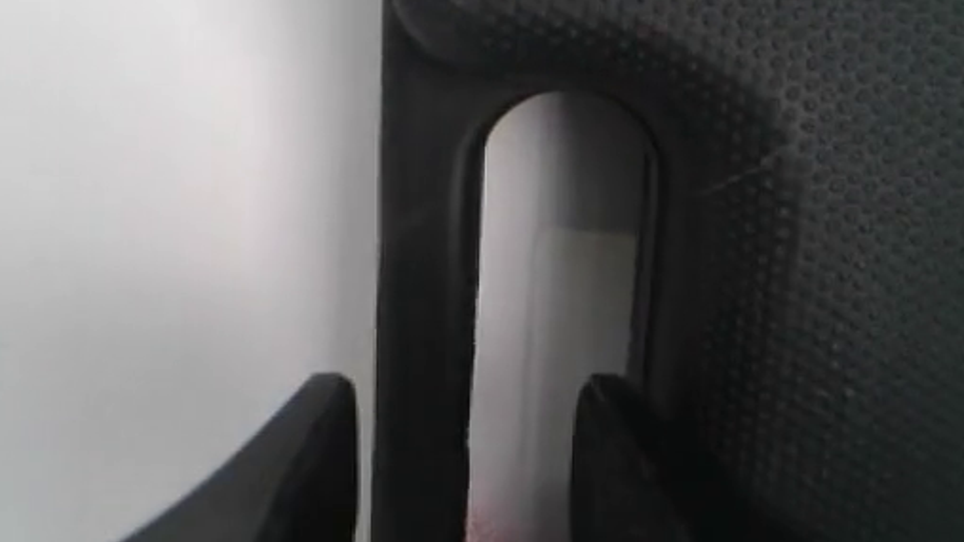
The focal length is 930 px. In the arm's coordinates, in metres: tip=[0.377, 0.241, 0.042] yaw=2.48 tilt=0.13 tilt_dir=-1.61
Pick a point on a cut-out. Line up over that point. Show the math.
Cut-out: at (559, 290)
Where the gripper would land: (467, 469)
Error right in the image ≈ 0.013 m
Error up in the image ≈ 0.010 m
Image right, in the arm's axes = (cos(yaw), sin(yaw)) = (cos(2.48), sin(2.48)) = (-0.789, 0.614)
Image up, in the arm's axes = (-sin(yaw), cos(yaw)) = (-0.614, -0.789)
Move = error right · image right + error up · image up = 0.013 · (-0.789, 0.614) + 0.010 · (-0.614, -0.789) = (-0.016, 0.000) m
New position = tip + move = (0.377, 0.241) + (-0.016, 0.000) = (0.361, 0.241) m
Length of the move = √((-0.016)² + 0.000²) = 0.016 m
Lined up to begin with (within 0.02 m)? 0.016 < 0.02, so yes
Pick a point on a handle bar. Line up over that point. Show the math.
Handle bar: at (421, 307)
Where the gripper would land: (467, 469)
Error right in the image ≈ -0.006 m
Error up in the image ≈ 0.023 m
Image right, in the arm's axes = (cos(yaw), sin(yaw)) = (cos(2.48), sin(2.48)) = (-0.789, 0.614)
Image up, in the arm's axes = (-sin(yaw), cos(yaw)) = (-0.614, -0.789)
Move = error right · image right + error up · image up = -0.006 · (-0.789, 0.614) + 0.023 · (-0.614, -0.789) = (-0.009, -0.022) m
New position = tip + move = (0.377, 0.241) + (-0.009, -0.022) = (0.368, 0.219) m
Length of the move = √((-0.009)² + (-0.022)²) = 0.024 m
Lined up to begin with (within 0.02 m)? 0.024 ≥ 0.02, so no
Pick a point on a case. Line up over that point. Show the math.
Case: at (854, 61)
Where the gripper would land: (467, 469)
Error right in the image ≈ 0.040 m
Error up in the image ≈ 0.056 m
Image right, in the arm's axes = (cos(yaw), sin(yaw)) = (cos(2.48), sin(2.48)) = (-0.789, 0.614)
Image up, in the arm's axes = (-sin(yaw), cos(yaw)) = (-0.614, -0.789)
Move = error right · image right + error up · image up = 0.040 · (-0.789, 0.614) + 0.056 · (-0.614, -0.789) = (-0.066, -0.020) m
New position = tip + move = (0.377, 0.241) + (-0.066, -0.020) = (0.311, 0.221) m
Length of the move = √((-0.066)² + (-0.020)²) = 0.069 m
Lined up to begin with (within 0.02 m)? 0.069 ≥ 0.02, so no
